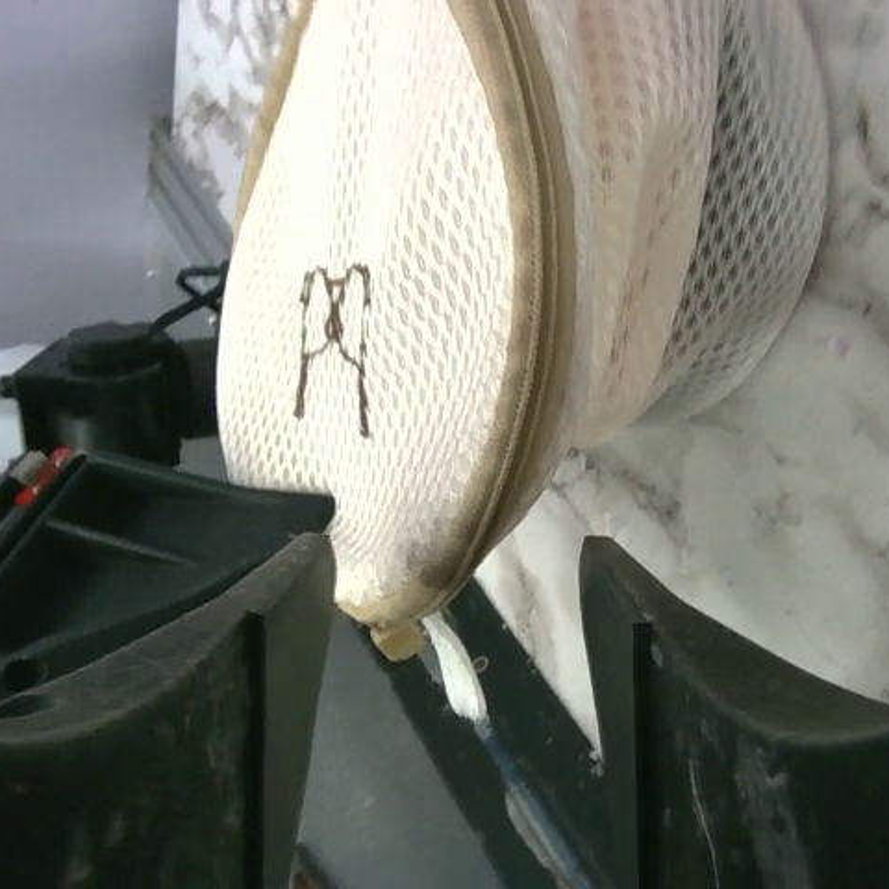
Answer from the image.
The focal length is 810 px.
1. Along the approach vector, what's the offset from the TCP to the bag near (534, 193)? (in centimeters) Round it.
approx. 2 cm
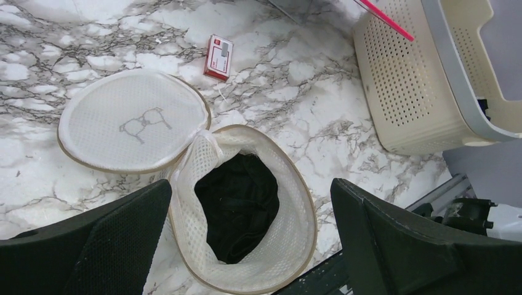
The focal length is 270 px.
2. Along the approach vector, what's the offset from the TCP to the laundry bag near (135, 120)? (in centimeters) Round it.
approx. 16 cm
